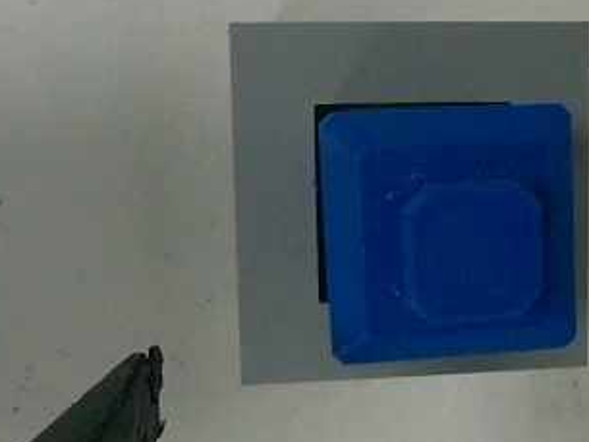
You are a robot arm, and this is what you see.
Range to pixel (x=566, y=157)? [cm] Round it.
I'd say 13cm.

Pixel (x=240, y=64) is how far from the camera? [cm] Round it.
The depth is 19cm.

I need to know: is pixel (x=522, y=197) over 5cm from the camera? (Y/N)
Y

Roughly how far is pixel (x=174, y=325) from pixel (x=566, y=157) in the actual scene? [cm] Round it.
Just about 18cm.

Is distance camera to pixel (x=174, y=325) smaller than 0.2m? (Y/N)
N

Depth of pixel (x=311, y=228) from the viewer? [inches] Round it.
Close to 8in.

